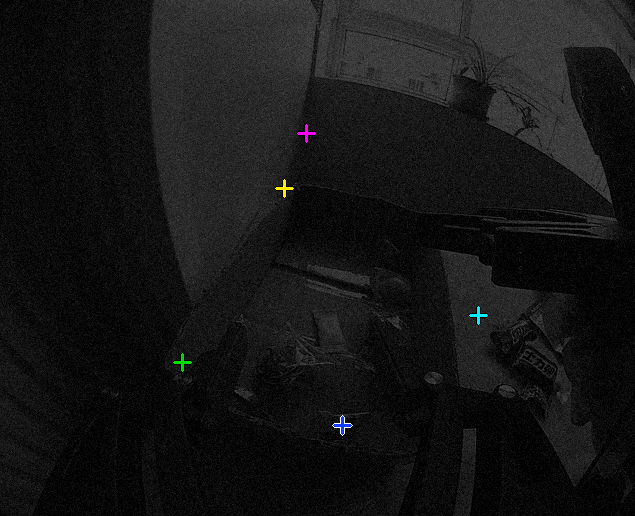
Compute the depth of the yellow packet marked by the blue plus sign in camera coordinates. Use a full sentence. The camera depth at the yellow packet marked by the blue plus sign is 14.5 cm.
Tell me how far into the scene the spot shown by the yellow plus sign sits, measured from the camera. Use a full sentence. The distance from the camera to the spot shown by the yellow plus sign is 57.9 cm.
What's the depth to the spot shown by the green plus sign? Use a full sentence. The distance between the lens and the spot shown by the green plus sign is 13.4 cm.
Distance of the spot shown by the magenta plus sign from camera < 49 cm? No
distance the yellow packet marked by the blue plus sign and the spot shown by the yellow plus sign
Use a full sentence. distance from the yellow packet marked by the blue plus sign to the spot shown by the yellow plus sign is roughly 51.7 cm
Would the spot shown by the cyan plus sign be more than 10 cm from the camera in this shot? Yes
